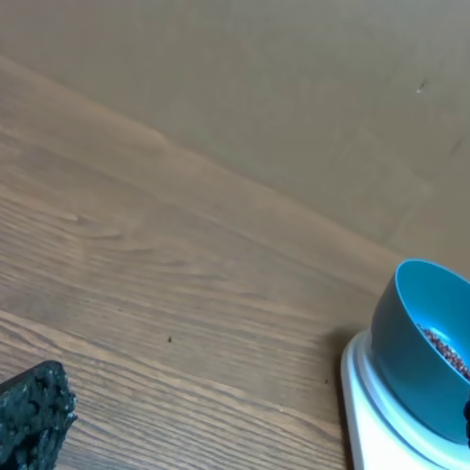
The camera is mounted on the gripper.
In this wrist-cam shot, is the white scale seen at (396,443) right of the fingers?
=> Yes.
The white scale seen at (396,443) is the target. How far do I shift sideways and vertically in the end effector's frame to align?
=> Right by 8.7 cm, then down by 20.4 cm.
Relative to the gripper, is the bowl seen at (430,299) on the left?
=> No.
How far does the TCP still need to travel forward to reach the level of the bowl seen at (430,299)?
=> 28.1 cm.
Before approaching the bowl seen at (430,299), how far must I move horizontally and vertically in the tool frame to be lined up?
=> Right by 15.0 cm, then down by 17.1 cm.
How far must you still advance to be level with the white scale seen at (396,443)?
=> 14.3 cm.
